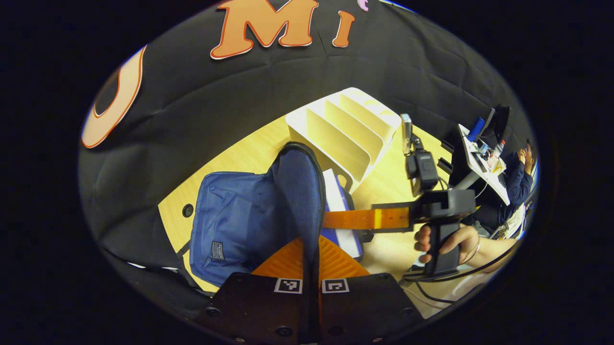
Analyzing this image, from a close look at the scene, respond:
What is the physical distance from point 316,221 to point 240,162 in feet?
1.585

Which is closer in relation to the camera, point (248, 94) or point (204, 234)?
point (204, 234)

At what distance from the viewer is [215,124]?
41.9 centimetres

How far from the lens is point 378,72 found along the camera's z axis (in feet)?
1.900

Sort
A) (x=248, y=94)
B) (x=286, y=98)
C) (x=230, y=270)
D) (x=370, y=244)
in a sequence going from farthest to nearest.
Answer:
(x=286, y=98), (x=248, y=94), (x=370, y=244), (x=230, y=270)

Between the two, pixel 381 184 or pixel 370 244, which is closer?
pixel 370 244

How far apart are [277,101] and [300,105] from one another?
0.134 m

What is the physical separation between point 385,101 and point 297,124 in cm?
90.0

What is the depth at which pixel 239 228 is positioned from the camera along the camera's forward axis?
303 millimetres

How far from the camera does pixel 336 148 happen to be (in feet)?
1.386

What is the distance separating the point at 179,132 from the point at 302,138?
0.368 metres

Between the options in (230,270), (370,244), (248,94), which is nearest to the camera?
(230,270)

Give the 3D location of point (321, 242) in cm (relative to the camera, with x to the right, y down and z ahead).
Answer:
(1.3, 6.6, 11.9)

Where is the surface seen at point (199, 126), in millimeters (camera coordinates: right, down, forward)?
(-332, -170, 374)

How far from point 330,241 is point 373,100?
1.914 ft

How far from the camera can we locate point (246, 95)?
0.425m

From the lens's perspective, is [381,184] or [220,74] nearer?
[220,74]

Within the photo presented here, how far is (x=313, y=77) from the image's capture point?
530 millimetres

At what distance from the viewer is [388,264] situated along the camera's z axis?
0.300m

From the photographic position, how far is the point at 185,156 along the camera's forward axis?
402mm

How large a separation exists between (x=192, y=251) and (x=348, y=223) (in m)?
0.357

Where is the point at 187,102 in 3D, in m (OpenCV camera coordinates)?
(-0.319, -0.220, 0.274)

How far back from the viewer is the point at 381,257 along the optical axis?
12.51 inches
